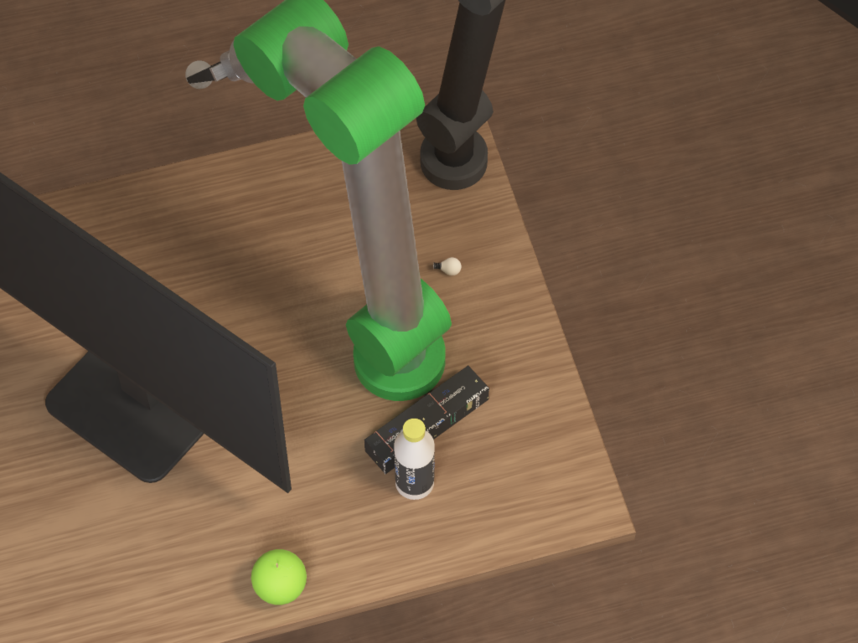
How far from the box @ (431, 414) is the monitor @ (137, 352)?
approximately 1.4 ft

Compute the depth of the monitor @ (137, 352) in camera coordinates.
approximately 9.9 ft

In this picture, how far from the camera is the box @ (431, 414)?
approximately 10.4 ft

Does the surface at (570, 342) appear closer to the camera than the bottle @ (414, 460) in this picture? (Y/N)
N

